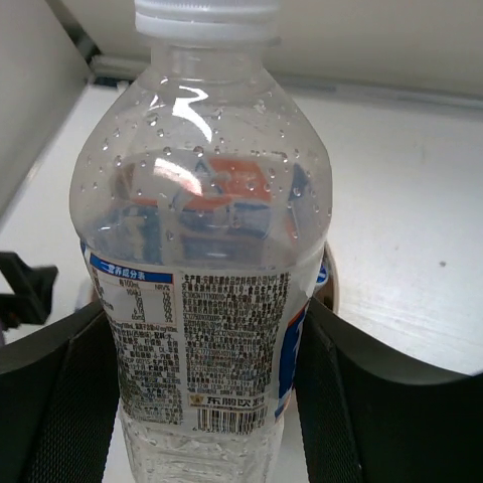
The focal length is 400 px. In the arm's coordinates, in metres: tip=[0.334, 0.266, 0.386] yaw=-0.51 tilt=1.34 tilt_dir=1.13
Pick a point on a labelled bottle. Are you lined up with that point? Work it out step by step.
Labelled bottle: pixel (219, 261)
Going straight down, the gripper lands at: (211, 291)
Error right in the image ≈ 0.022 m
Error up in the image ≈ -0.013 m (as if seen from straight overhead; perspective puts the point's pixel above the landing spot)
Image right, in the arm's axes = (cos(yaw), sin(yaw)) = (cos(-0.51), sin(-0.51)) = (0.873, -0.488)
Image up, in the arm's axes = (-sin(yaw), cos(yaw)) = (0.488, 0.873)
Move = error right × image right + error up × image up = 0.022 × (0.873, -0.488) + (-0.013) × (0.488, 0.873) = (0.013, -0.022) m
New position = tip + move = (0.334, 0.266) + (0.013, -0.022) = (0.347, 0.244) m
Distance to move = √(0.013² + (-0.022)²) = 0.026 m
Lined up (within 0.02 m)? 0.026 ≥ 0.02, so no
